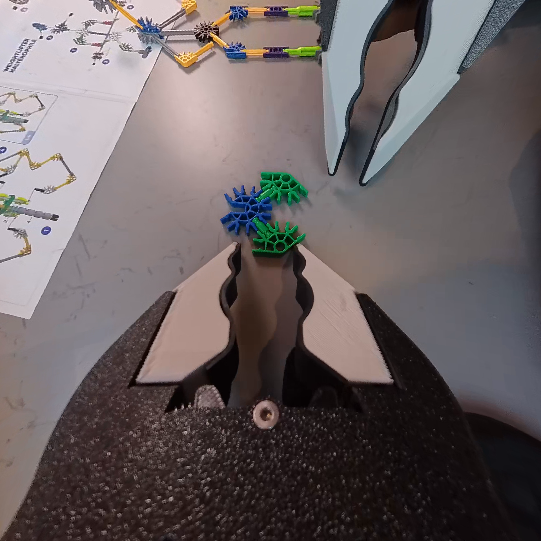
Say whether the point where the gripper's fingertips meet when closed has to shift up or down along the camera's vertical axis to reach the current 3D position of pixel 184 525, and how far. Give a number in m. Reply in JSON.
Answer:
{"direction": "down", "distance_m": 0.057}

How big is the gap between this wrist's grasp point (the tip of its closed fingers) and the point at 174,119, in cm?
14.3

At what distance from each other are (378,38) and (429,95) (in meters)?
0.074

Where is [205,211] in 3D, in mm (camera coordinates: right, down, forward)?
(-47, -43, 166)

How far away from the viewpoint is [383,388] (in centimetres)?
6.2

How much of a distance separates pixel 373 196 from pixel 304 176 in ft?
0.172

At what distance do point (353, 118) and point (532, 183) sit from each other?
0.137m

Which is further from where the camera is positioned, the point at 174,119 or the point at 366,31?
the point at 174,119

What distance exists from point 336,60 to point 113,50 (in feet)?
0.737

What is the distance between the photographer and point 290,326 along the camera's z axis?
0.468ft

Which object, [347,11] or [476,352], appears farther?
[476,352]

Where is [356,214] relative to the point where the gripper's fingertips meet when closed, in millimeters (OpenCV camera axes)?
(61, -26, 10)

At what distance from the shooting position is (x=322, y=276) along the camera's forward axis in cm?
10.6

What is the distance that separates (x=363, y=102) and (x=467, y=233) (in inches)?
5.20

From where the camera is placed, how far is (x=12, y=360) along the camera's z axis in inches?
5.54

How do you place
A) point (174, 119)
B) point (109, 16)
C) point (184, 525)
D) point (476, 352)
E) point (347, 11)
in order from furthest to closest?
1. point (109, 16)
2. point (174, 119)
3. point (476, 352)
4. point (347, 11)
5. point (184, 525)

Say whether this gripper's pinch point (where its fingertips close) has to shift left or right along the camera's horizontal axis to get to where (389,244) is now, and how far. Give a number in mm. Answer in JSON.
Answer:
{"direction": "right", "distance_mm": 81}

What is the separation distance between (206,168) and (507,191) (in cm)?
22.2

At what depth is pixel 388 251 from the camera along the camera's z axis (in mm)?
154

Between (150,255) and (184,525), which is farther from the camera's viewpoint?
(150,255)

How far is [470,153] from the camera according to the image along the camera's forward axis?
17.2 cm

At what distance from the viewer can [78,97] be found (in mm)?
198

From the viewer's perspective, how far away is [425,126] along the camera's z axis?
181mm

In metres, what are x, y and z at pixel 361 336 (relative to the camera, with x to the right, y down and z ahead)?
(0.030, 0.022, 0.076)

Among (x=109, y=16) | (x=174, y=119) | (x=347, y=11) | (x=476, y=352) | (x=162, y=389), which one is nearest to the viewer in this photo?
(x=162, y=389)

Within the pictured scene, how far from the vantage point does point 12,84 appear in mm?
204

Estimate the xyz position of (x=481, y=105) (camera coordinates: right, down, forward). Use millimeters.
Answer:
(172, -134, 184)
